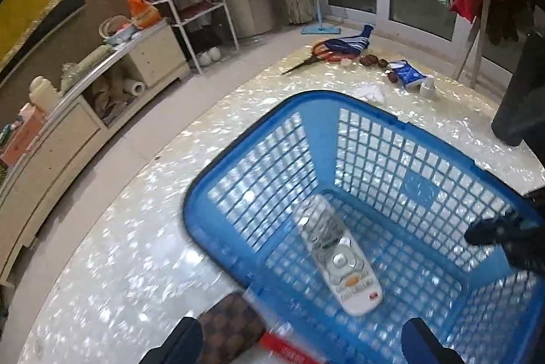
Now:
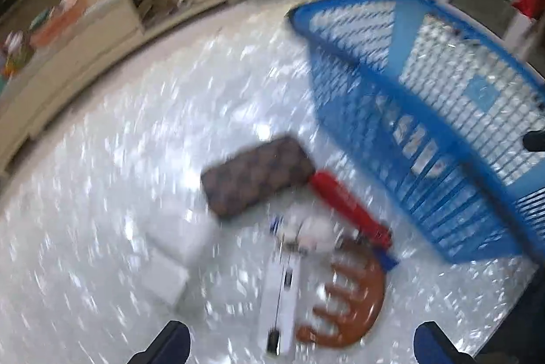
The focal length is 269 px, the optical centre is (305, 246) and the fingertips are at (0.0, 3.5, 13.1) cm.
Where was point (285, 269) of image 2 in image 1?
out of view
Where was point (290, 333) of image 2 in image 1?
out of view
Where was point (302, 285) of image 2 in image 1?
out of view
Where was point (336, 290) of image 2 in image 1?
out of view
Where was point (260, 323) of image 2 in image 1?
out of view
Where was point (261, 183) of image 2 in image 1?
[222, 349]
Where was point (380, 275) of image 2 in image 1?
out of view
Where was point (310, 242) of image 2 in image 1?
out of view
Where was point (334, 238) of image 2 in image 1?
out of view
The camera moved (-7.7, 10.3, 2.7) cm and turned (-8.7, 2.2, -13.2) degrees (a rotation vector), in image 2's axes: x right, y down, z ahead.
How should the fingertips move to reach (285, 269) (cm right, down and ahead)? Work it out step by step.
In image 1: out of view, so can't triangulate
Depth by eye ≈ 23.3 cm
Right of the camera = (x − centre x) × depth / focal length = (285 − 305) × 23.3 / 269 = -1.7 cm
Down from the camera = (y − centre y) × depth / focal length = (269 − 246) × 23.3 / 269 = 2.0 cm
Offset = (right, down, depth) − fingertips = (-1.7, 2.0, 23.3) − (0.0, 3.5, 13.1) = (-1.7, -1.5, 10.2) cm
Is that point where the fingertips would close? no
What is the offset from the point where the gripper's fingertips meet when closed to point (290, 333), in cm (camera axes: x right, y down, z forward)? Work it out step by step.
In image 1: out of view, so can't triangulate
Depth by eye ≈ 21.7 cm
Right of the camera ≈ -1.3 cm
Down from the camera ≈ 7.3 cm
Offset = (right, down, depth) − fingertips = (-1.3, 7.3, 21.7) − (0.0, 3.5, 13.1) = (-1.3, 3.8, 8.6) cm
Is that point where the fingertips would close? no
